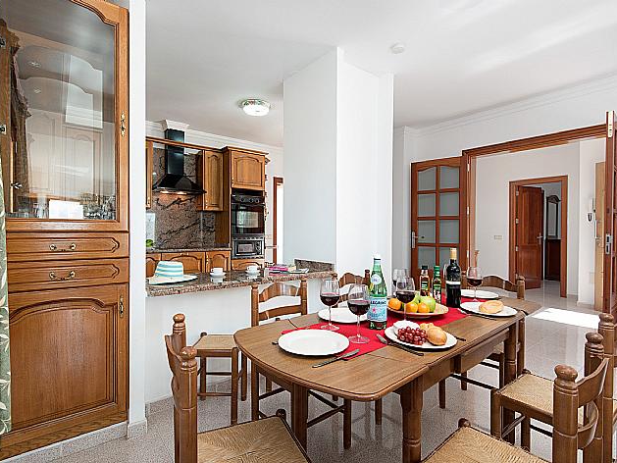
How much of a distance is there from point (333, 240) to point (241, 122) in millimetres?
2851

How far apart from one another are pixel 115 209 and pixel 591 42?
12.4 feet

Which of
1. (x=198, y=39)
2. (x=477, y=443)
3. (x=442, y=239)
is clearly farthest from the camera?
(x=442, y=239)

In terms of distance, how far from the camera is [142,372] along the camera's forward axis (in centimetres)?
216

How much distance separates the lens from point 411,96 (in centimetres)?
444

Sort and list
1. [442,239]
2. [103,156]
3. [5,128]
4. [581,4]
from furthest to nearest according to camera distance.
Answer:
[442,239], [581,4], [103,156], [5,128]

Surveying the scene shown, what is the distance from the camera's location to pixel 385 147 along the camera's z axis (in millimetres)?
3793

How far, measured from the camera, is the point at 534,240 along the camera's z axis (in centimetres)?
784

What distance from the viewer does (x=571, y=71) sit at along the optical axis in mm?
3690

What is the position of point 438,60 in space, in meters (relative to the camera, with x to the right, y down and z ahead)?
(1.17, -1.54, 3.46)

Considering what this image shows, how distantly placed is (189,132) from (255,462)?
540cm

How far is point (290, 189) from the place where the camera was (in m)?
3.70

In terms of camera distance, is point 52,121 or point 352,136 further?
point 352,136

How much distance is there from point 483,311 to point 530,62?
2.74 meters

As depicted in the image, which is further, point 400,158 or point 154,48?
point 400,158

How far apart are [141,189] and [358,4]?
1869 mm

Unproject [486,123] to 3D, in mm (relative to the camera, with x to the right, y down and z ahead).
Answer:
(2295, -1403, 4987)

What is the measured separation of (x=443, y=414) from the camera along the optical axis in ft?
7.87

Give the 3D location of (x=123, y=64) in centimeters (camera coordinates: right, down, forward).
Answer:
(-103, -92, 209)

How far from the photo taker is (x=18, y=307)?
1.76 meters

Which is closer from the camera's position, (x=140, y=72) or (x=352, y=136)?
(x=140, y=72)

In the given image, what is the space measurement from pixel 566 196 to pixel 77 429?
7.69 meters

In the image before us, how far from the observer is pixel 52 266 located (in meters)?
1.87
